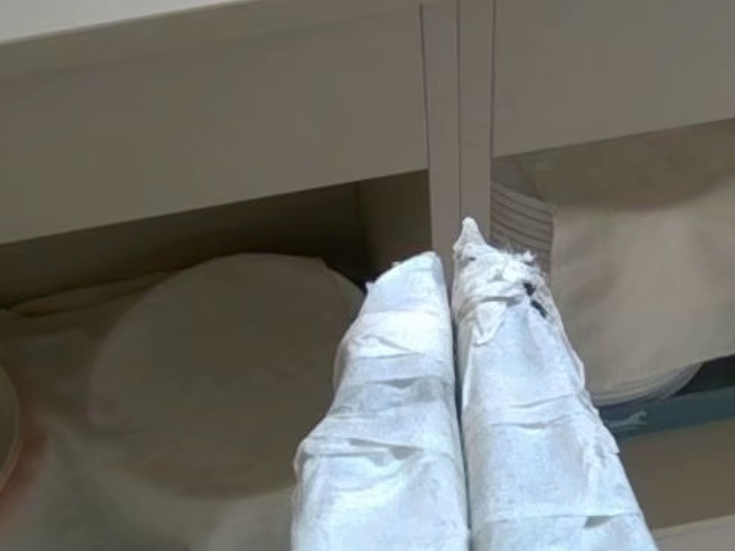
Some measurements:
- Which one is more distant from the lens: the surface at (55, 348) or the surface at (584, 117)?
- the surface at (55, 348)
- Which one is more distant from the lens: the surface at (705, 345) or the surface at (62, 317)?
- the surface at (62, 317)
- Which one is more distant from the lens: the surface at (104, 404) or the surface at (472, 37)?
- the surface at (104, 404)
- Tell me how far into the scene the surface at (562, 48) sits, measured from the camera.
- 16.3in
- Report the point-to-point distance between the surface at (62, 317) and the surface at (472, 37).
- 22.2in
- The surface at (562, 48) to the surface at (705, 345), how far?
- 15.1in
